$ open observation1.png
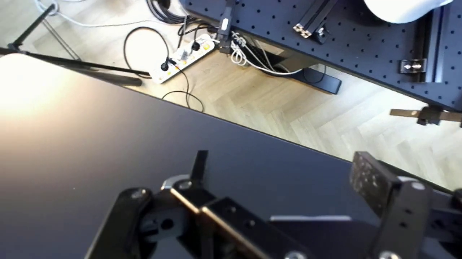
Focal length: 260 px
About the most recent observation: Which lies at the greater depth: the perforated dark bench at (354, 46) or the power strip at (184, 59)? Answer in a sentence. The power strip lies farther out.
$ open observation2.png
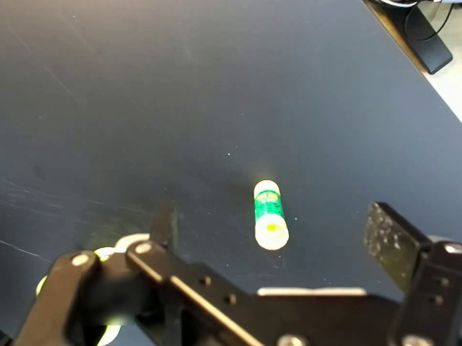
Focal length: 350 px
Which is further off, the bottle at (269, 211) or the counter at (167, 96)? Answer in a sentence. I'd go with the counter.
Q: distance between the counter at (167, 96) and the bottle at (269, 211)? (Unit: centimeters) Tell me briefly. 18.1 cm or so.
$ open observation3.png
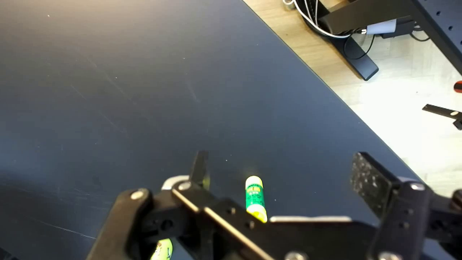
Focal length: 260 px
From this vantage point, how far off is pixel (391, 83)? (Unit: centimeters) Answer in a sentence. Pixel (391, 83) sits about 113.8 cm away.
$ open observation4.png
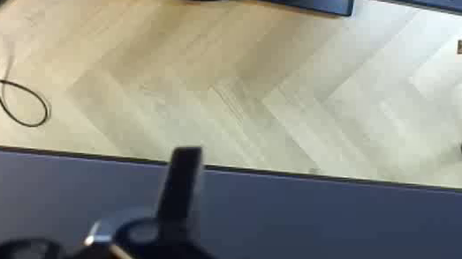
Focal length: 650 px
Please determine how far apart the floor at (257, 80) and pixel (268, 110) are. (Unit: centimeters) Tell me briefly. approx 6.7 cm
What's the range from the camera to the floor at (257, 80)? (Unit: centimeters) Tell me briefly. Around 131.0 cm.
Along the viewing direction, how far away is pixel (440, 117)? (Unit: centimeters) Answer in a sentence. The depth is 139.9 cm.
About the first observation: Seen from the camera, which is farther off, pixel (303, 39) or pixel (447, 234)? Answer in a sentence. The more distant is pixel (303, 39).
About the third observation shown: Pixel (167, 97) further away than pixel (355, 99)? no
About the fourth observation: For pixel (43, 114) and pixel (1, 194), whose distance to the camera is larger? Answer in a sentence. My answer is pixel (43, 114).
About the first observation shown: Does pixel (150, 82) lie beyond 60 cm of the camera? yes
